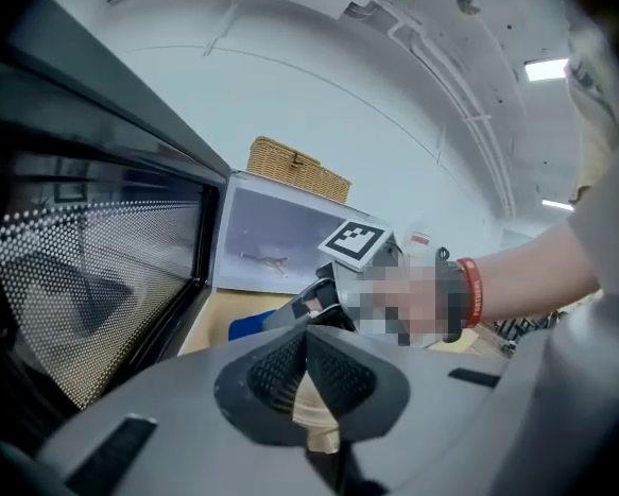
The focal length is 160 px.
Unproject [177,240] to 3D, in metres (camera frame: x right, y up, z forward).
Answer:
(-0.149, 0.008, 0.150)

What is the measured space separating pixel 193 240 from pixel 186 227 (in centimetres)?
3.9

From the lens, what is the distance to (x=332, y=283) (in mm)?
170

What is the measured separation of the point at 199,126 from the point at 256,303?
4.190 ft

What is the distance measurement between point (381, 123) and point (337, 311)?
1.796 metres

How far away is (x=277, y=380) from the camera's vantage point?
0.237 ft

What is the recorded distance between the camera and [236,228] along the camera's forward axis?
0.533 m

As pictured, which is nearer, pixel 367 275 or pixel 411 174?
pixel 367 275

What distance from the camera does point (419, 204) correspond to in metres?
1.616

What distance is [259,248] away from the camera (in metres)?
0.581

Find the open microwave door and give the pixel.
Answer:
(82,290)

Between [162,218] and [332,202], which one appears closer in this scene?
[162,218]

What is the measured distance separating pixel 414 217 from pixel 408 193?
28.7cm

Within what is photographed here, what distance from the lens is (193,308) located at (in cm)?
19.0

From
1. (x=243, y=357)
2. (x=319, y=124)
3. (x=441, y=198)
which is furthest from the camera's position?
(x=441, y=198)

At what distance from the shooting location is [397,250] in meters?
0.169

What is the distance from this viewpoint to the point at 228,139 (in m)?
0.918

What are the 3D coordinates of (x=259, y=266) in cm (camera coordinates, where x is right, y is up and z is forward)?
(-14.0, -5.1, 43.7)
